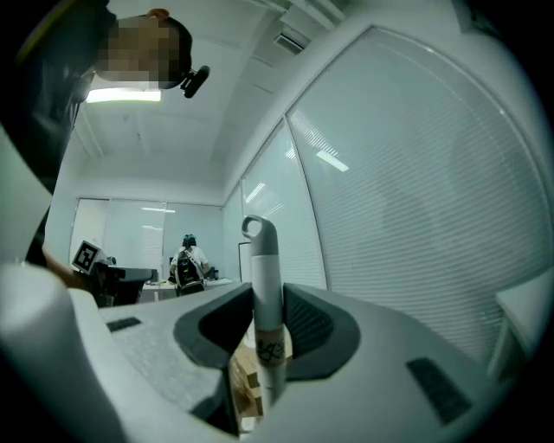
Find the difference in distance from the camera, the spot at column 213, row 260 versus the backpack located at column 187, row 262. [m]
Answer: Around 1.00 m deeper.
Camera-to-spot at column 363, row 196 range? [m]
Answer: The depth is 0.54 m.
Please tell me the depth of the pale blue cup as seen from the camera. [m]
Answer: There isn't a pale blue cup in this view.
